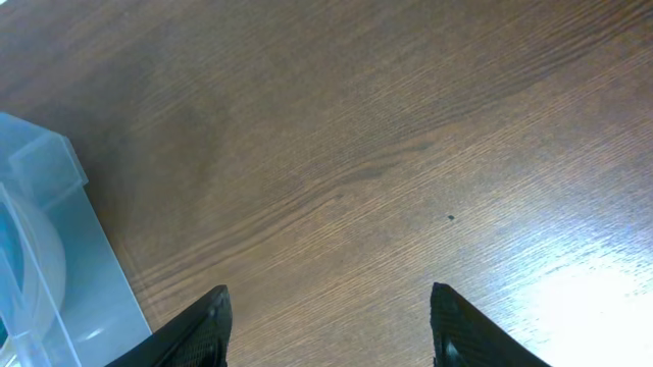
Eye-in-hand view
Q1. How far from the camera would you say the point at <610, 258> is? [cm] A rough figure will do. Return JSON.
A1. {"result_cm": 29}

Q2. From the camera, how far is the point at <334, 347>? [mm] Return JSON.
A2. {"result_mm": 311}

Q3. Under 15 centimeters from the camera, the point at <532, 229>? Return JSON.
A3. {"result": false}

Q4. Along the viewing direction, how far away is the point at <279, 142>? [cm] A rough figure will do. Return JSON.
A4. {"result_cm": 34}

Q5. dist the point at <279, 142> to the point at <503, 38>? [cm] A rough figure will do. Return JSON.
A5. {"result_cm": 24}

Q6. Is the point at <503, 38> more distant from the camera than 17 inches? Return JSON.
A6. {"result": false}

